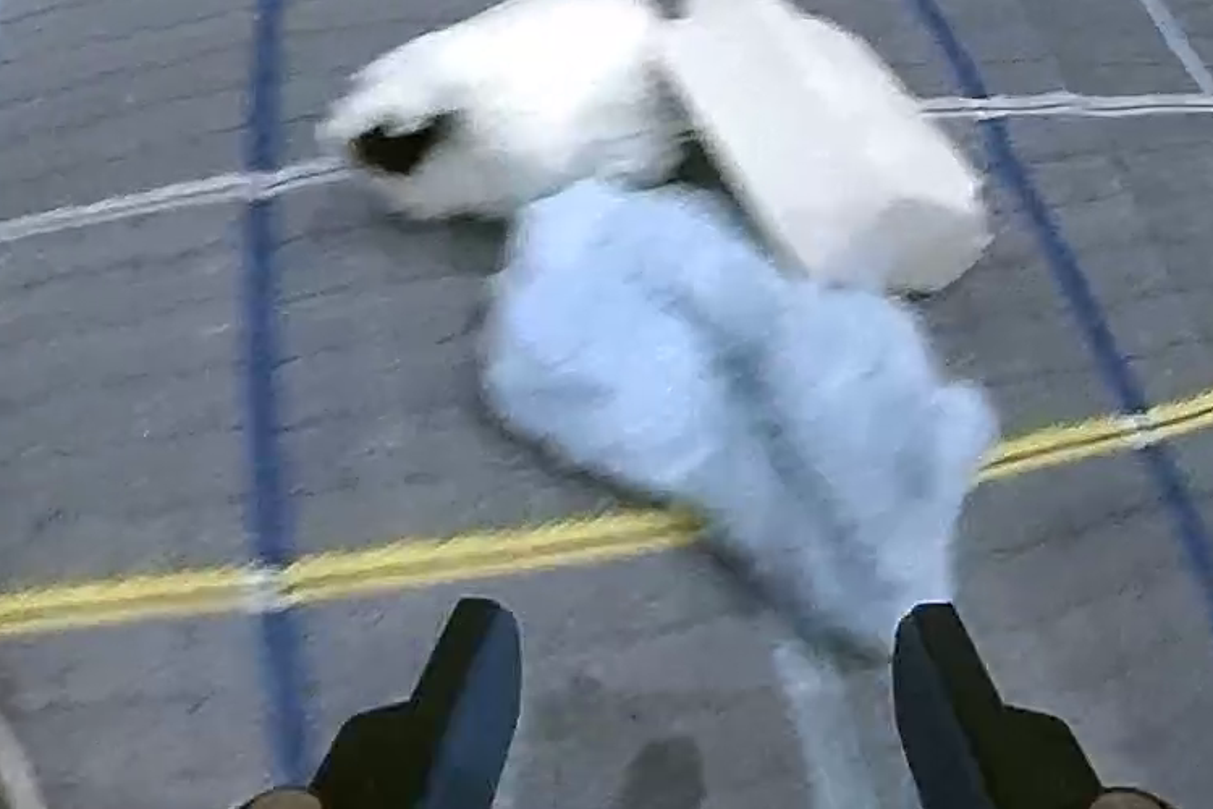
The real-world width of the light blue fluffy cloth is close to 5 centimeters.
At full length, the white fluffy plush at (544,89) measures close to 7 centimeters.
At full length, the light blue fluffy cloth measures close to 11 centimeters.
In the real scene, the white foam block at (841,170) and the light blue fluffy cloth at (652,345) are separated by 5 centimeters, point to point.
